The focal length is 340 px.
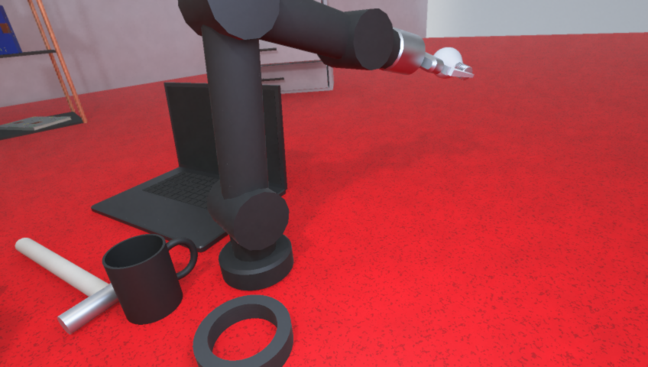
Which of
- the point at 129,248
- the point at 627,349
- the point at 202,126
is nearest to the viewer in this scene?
the point at 627,349

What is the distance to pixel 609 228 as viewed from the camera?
20.89 inches

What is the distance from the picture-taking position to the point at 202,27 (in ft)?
1.204

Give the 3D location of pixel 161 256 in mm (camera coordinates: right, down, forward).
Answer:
(-197, 89, 417)

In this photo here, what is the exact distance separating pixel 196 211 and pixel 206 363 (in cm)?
36.4

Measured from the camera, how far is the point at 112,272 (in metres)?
0.393

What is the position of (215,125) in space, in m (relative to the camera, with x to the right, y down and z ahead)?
(-0.129, -0.068, 0.405)

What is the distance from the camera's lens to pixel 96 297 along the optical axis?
0.441 m

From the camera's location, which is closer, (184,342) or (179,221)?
(184,342)

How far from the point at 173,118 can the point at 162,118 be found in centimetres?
72.2

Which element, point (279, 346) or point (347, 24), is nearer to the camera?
point (279, 346)

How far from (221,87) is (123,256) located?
0.257m

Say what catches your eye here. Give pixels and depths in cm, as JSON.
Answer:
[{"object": "hammer", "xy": [75, 279], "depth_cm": 48.2}, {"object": "mug", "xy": [149, 278], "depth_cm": 40.7}]

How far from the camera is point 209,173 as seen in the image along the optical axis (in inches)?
32.67

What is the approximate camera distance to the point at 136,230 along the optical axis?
63.5 cm

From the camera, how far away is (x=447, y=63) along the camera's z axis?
64.3cm

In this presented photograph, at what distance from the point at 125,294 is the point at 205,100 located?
0.473 metres

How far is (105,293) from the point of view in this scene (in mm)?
448
